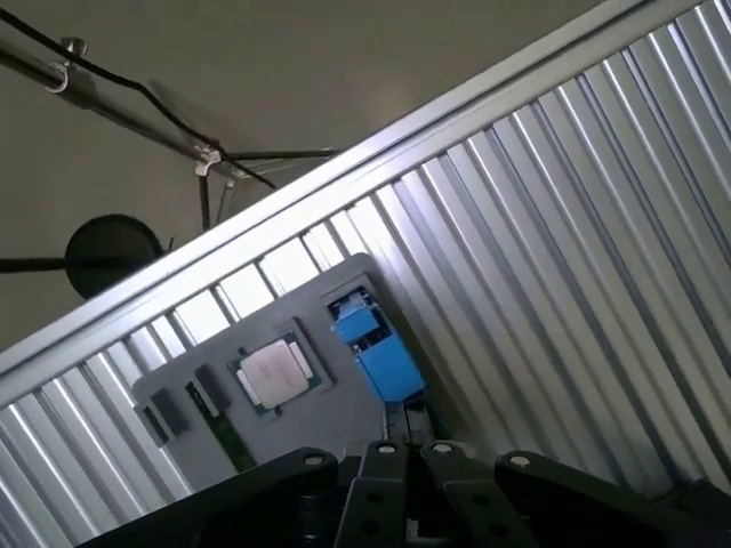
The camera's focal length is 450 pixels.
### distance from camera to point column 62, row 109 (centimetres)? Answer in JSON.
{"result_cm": 111.7}

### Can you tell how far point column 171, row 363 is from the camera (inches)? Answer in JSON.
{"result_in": 13.2}

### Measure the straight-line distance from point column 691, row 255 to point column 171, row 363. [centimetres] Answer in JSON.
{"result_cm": 41.2}

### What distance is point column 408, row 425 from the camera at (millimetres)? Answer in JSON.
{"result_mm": 149}

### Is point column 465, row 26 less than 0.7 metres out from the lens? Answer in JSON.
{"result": false}

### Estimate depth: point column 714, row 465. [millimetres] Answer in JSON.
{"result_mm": 364}

